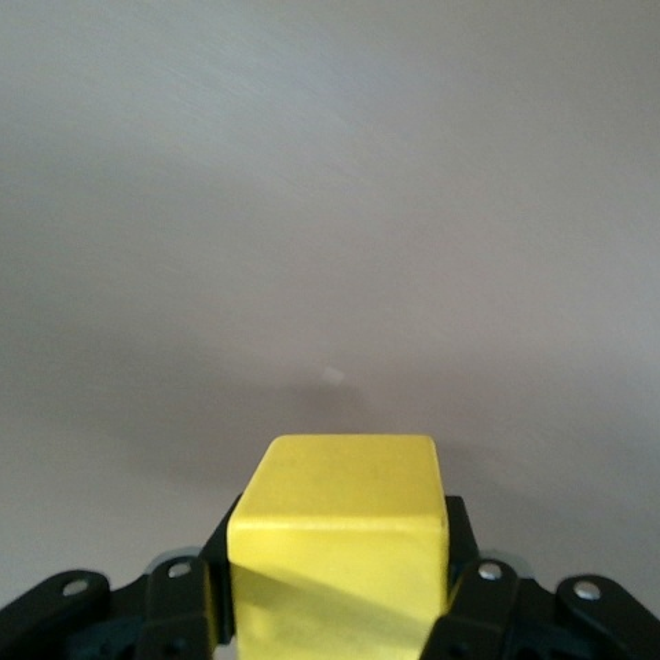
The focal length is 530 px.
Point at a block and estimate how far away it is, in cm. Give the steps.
Location: (337, 535)
Edge pixels: (228, 547), (447, 547)
Span in the image = 447 - 228 = 219 px
True span: about 4.8 cm
Distance from the camera = focal length * true span / span in the image = 530 * 4.8 / 219 = 11.6 cm
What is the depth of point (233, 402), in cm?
21.6
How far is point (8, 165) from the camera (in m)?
0.20
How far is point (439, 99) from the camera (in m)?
0.19
